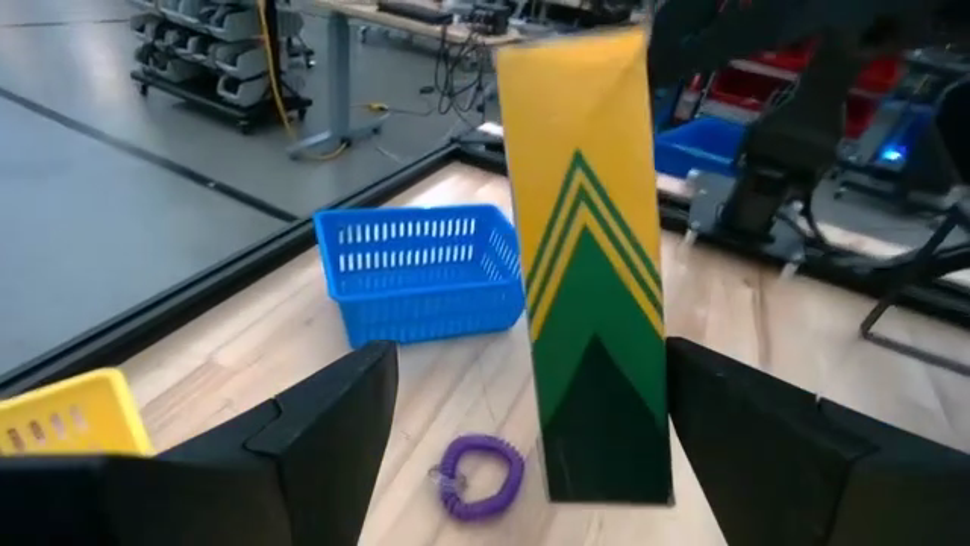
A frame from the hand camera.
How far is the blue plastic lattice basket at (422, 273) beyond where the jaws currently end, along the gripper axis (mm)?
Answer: 306
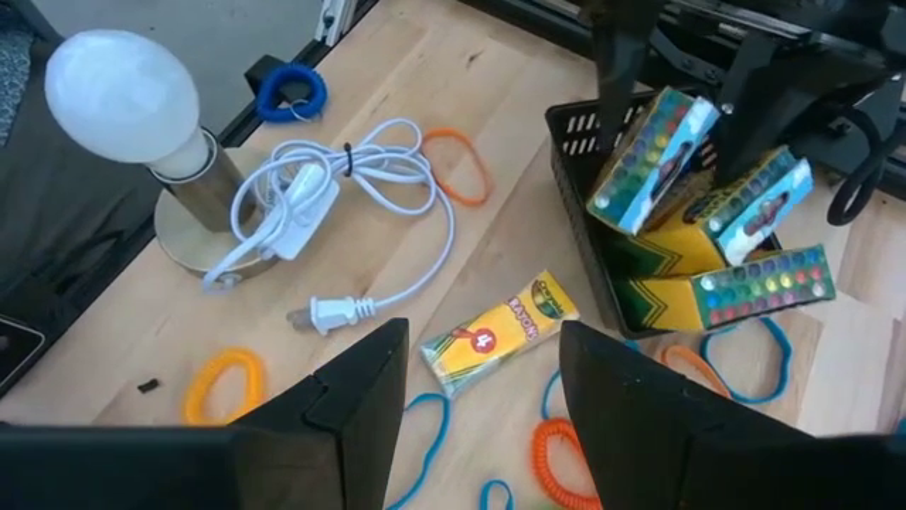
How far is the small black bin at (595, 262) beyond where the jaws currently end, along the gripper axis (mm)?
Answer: 155
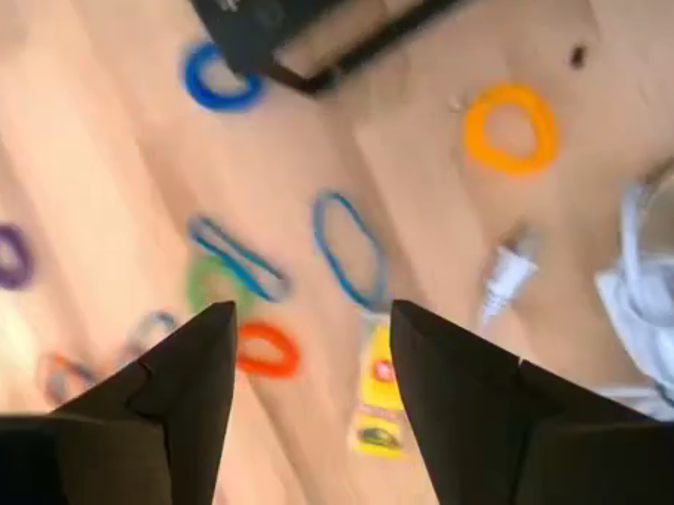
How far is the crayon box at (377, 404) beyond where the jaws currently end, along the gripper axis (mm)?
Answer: 153
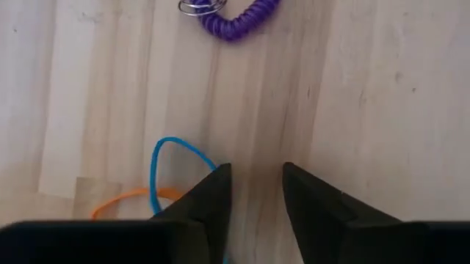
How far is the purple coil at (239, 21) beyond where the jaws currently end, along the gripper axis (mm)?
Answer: 13
